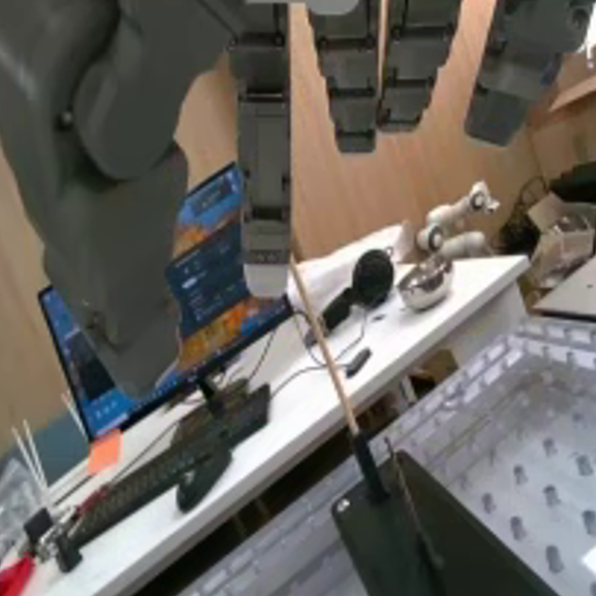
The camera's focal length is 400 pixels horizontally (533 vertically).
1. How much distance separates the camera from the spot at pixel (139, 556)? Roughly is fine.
Approx. 61 centimetres.
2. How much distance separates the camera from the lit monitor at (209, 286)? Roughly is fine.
Approx. 98 centimetres.
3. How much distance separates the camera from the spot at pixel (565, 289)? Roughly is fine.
Approx. 39 centimetres.
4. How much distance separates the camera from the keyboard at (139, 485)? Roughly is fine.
Approx. 83 centimetres.
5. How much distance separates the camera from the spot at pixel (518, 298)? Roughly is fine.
Approx. 71 centimetres.
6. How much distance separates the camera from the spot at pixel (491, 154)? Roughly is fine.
Approx. 286 centimetres.
